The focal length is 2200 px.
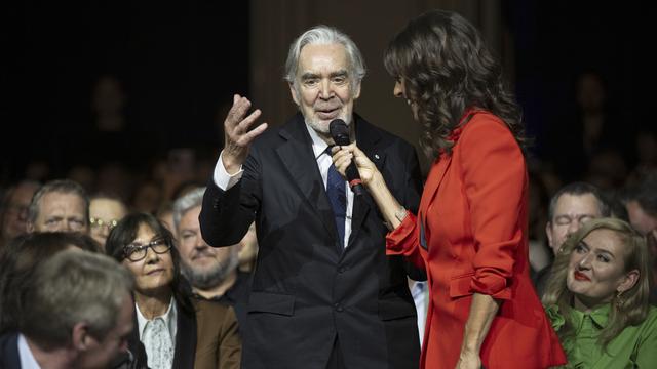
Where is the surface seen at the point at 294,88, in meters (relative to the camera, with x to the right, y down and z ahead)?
(-0.11, -0.30, 6.92)

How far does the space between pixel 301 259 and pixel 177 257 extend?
6.80ft

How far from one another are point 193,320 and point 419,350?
1847 mm

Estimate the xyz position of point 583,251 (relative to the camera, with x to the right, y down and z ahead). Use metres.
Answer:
(0.97, 0.26, 8.36)

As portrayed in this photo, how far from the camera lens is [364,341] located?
21.6 feet

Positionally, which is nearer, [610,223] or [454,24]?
[454,24]

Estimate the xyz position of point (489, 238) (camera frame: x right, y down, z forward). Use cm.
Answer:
(42, 14, 571)

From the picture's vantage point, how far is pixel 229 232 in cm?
653

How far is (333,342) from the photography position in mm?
6560

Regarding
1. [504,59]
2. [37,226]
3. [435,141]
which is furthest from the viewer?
[504,59]

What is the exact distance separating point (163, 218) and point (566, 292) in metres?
3.26

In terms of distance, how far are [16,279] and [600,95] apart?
9194 millimetres

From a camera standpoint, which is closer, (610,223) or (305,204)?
(305,204)

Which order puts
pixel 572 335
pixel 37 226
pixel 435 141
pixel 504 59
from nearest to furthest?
pixel 435 141, pixel 572 335, pixel 37 226, pixel 504 59

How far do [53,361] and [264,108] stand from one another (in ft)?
24.3

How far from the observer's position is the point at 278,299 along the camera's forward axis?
21.7 feet

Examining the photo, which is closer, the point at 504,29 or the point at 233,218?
the point at 233,218

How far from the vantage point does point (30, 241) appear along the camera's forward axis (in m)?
7.31

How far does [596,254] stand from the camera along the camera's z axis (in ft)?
27.2

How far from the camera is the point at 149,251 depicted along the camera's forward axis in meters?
8.59

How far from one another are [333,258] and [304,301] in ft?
0.51

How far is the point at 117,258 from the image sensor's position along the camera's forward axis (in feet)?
28.2

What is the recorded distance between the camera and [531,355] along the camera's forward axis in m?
5.96
